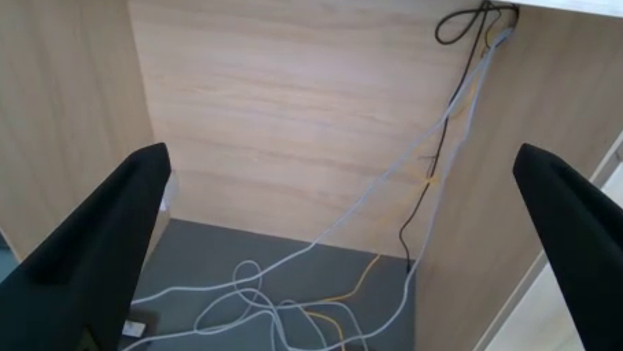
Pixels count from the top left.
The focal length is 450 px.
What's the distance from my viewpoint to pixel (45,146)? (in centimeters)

around 81.2 centimeters

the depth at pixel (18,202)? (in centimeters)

around 77.4 centimeters

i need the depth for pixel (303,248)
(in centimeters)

around 134.6 centimeters

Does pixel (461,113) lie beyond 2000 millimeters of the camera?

nope

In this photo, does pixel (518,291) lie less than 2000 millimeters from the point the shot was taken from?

yep

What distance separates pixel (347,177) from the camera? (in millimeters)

around 1188 millimeters

